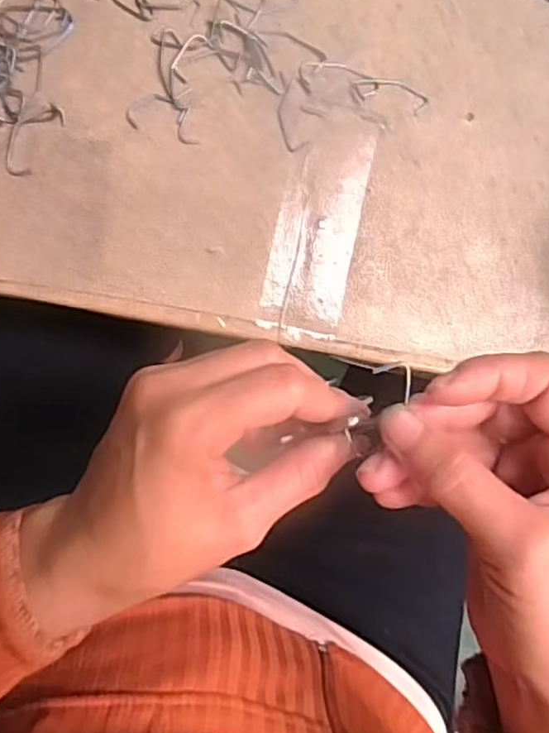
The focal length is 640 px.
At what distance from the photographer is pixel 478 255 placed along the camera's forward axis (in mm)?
369

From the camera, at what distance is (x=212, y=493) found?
23.2 cm

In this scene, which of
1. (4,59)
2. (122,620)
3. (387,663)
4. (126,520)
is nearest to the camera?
(126,520)

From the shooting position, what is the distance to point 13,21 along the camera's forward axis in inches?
12.64

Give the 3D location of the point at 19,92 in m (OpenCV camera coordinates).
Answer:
(-0.139, -0.149, 0.324)

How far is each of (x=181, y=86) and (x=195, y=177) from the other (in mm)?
52

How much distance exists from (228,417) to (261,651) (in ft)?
0.614

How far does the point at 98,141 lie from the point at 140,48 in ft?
0.193

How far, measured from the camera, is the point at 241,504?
9.36 inches

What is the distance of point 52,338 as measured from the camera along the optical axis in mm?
464

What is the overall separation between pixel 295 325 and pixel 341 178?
8.7 centimetres

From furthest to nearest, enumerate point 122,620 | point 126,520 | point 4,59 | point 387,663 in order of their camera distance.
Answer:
point 387,663, point 122,620, point 4,59, point 126,520

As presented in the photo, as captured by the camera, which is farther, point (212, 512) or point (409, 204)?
point (409, 204)

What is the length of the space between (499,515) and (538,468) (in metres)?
0.037

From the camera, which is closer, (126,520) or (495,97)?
(126,520)

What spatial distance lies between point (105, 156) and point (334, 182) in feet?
0.421

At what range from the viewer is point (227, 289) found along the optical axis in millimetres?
349

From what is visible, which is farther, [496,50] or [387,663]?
[387,663]

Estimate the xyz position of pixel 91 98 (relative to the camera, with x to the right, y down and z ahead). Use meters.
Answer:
(-0.101, -0.148, 0.332)

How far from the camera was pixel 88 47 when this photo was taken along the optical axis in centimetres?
33.0

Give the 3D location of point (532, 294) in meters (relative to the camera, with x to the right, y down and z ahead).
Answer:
(0.146, -0.043, 0.374)

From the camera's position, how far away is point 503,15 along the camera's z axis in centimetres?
36.2

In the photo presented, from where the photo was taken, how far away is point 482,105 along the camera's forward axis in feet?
1.196
